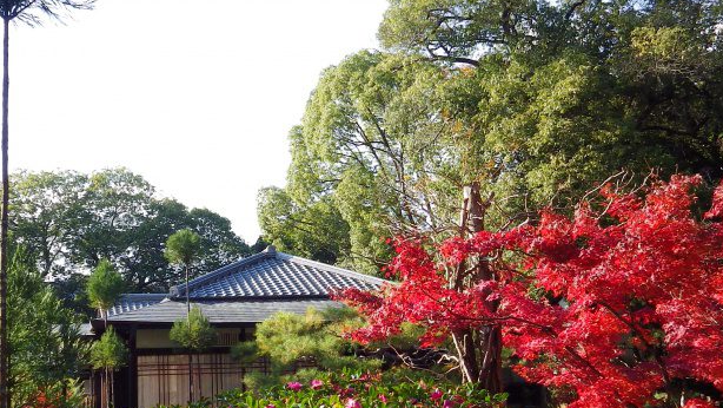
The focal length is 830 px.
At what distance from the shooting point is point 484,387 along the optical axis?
7167 millimetres

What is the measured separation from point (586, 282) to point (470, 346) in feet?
4.04

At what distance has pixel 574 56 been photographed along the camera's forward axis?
806 inches

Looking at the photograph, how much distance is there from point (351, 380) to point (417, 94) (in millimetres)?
16417

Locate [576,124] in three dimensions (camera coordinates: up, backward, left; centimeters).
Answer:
(172, -1936, -465)

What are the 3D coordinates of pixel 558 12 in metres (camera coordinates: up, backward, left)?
(4.88, -22.67, -4.96)

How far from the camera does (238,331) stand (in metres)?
18.7

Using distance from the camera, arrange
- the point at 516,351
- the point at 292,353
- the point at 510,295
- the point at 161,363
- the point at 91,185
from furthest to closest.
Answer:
the point at 91,185
the point at 161,363
the point at 292,353
the point at 516,351
the point at 510,295

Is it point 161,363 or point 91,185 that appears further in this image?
point 91,185

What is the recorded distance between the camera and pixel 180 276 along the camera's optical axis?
36.2 m

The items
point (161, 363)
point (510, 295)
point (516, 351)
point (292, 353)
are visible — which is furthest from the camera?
point (161, 363)

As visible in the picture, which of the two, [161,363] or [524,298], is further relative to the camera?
[161,363]

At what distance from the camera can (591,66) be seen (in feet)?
66.3

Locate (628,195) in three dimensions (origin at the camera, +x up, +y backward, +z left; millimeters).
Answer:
(70, -8838, -2633)

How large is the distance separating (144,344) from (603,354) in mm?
12497

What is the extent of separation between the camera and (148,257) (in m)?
37.0

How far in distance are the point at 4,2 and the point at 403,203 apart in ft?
24.5

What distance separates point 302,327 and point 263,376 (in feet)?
3.86

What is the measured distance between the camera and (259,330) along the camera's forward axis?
15.4 meters

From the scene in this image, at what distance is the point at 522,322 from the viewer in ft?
24.2

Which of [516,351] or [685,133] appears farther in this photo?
[685,133]

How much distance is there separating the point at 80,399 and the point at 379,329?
910 cm

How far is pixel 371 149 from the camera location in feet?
81.7
